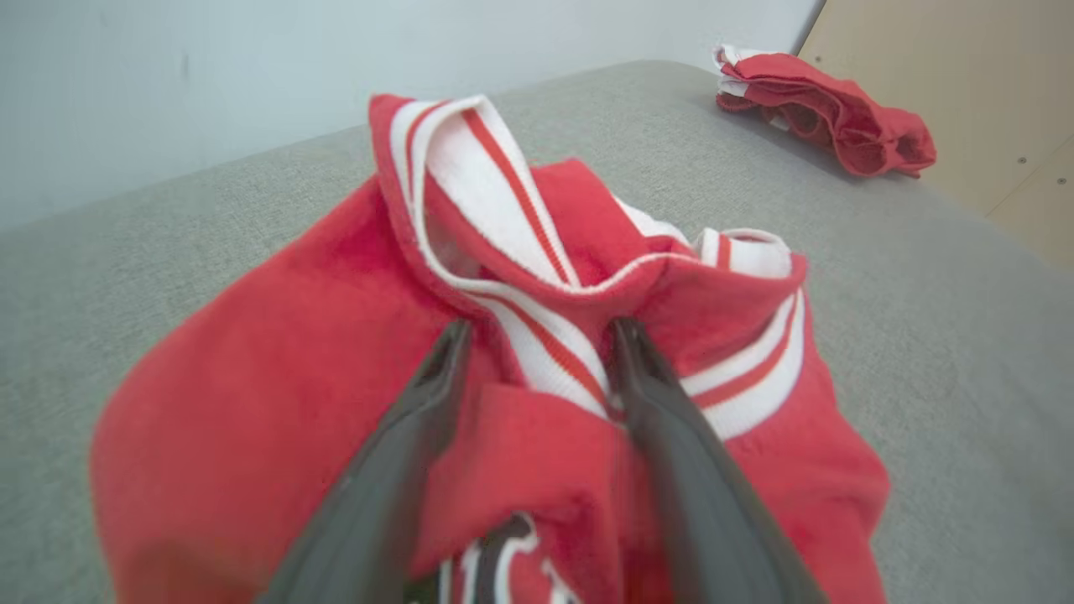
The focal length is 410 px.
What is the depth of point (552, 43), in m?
0.496
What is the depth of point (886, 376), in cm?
20.1
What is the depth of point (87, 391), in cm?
11.6
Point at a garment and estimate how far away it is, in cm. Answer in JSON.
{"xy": [818, 106], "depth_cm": 28.6}
